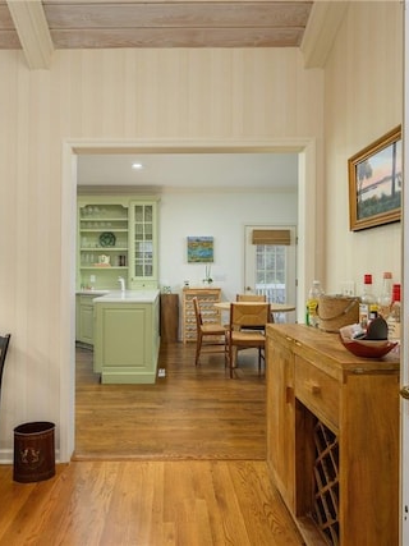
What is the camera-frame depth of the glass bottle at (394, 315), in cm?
160.4
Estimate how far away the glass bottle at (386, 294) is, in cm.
172.1
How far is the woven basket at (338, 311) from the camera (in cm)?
190.4
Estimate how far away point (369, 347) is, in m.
1.363
